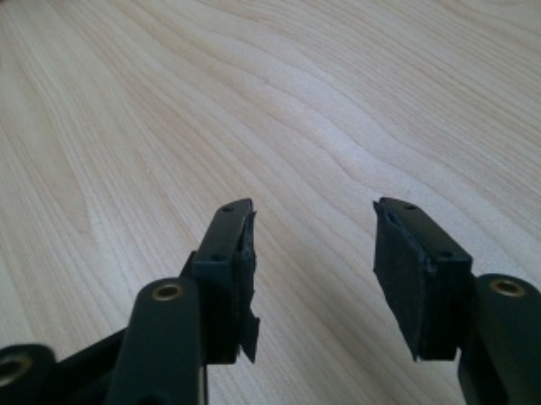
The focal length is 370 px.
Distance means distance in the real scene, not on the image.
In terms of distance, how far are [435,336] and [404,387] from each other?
0.065 m

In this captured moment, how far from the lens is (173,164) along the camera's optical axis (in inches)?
7.03

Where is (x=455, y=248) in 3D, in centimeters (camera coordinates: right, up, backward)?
(3.7, -0.9, -7.1)

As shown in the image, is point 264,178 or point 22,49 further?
point 22,49

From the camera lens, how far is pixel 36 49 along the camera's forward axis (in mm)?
232

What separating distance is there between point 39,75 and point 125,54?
2.13 inches

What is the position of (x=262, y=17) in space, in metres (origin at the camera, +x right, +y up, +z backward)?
(-0.004, 0.106, -0.210)

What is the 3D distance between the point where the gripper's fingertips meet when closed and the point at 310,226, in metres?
0.042

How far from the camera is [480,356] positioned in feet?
0.205

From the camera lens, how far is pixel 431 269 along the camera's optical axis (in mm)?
69

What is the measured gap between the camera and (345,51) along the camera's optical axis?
0.189 m

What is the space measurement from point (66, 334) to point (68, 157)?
0.291 feet

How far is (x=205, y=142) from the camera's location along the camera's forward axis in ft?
0.592

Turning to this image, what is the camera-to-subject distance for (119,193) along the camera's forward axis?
0.177 meters

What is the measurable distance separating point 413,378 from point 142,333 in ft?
0.343

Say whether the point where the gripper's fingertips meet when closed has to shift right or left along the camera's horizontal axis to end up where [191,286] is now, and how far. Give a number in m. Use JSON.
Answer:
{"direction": "left", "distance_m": 0.028}

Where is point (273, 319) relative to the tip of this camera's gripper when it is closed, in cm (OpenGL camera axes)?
(-1.2, -3.9, -2.9)

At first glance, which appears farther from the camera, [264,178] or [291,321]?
[264,178]

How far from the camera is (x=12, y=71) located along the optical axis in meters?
0.228

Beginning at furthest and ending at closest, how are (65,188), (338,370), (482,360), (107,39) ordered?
(107,39), (65,188), (338,370), (482,360)

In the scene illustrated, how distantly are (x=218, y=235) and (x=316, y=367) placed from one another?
0.077 m

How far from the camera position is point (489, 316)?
0.060 m

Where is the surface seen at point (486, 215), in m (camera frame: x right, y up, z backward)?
(0.086, -0.005, -0.143)

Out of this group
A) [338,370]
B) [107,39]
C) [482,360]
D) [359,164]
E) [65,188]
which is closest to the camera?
[482,360]

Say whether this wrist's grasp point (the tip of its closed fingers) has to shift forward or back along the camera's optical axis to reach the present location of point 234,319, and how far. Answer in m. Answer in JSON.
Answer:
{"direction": "back", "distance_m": 0.041}

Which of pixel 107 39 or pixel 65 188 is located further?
pixel 107 39
